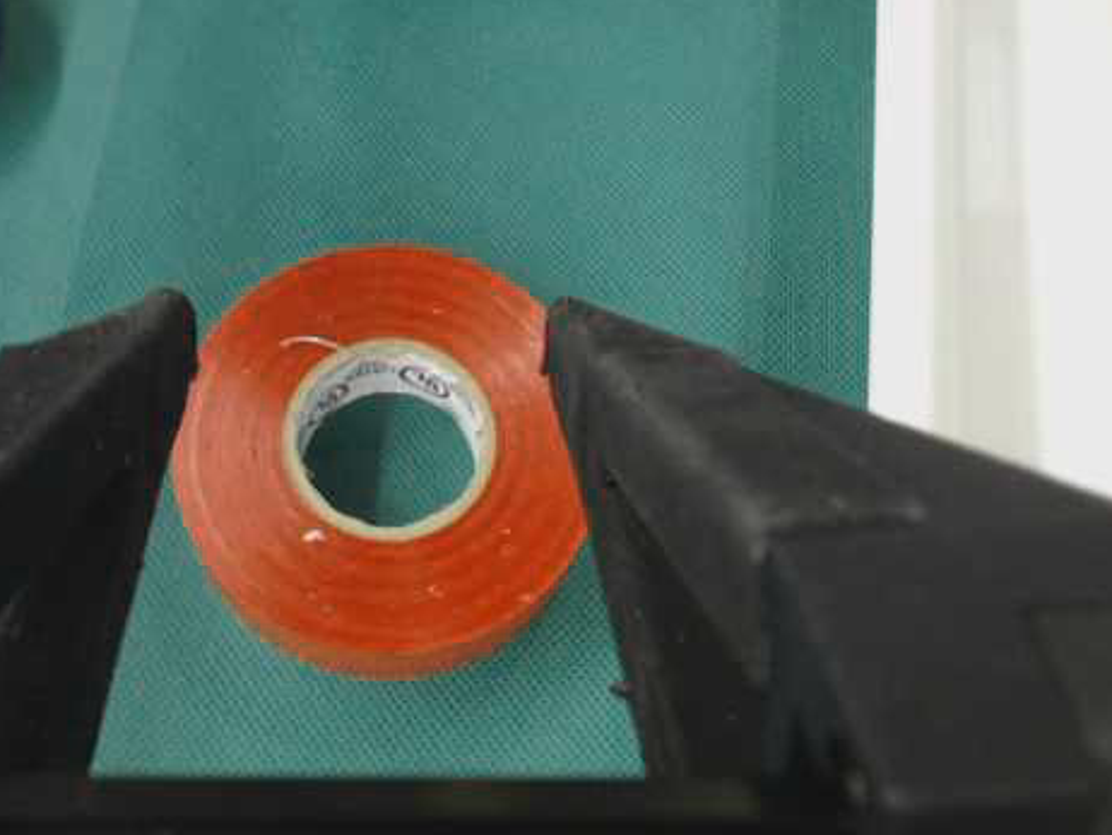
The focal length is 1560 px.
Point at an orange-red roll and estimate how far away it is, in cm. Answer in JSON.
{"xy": [362, 600], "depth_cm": 25.7}
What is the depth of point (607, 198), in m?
0.312
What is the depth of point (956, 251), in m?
0.306
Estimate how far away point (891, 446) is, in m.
0.104
